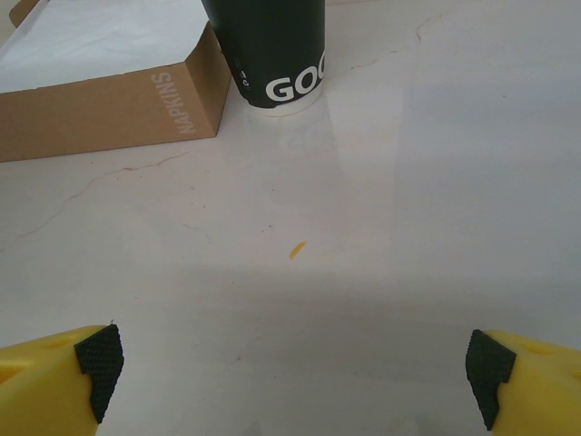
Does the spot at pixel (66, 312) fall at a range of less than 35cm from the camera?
yes
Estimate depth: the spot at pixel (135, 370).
16.2cm
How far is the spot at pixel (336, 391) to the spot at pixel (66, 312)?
14.5cm
